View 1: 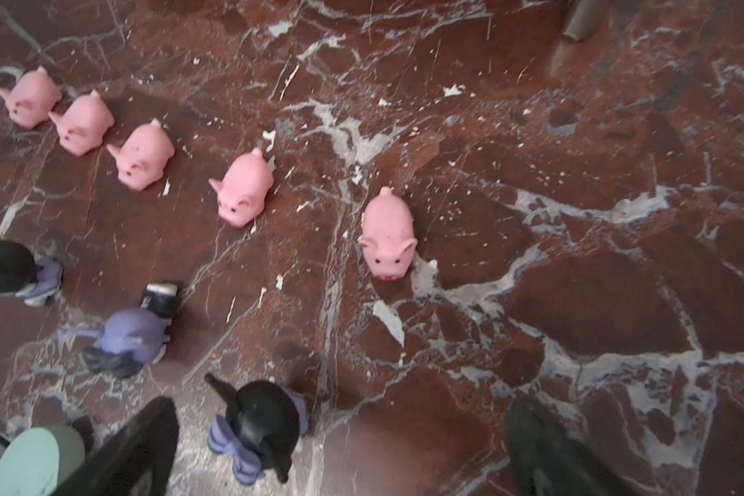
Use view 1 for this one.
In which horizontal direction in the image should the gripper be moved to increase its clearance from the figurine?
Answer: right
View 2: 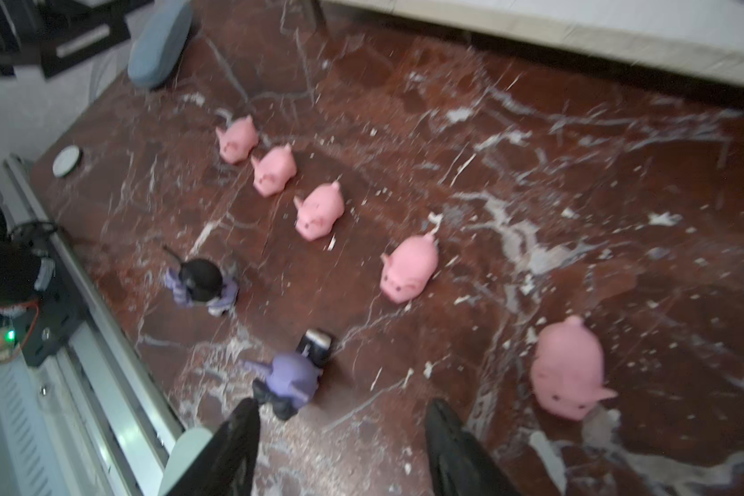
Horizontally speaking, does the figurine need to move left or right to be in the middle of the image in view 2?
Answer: right
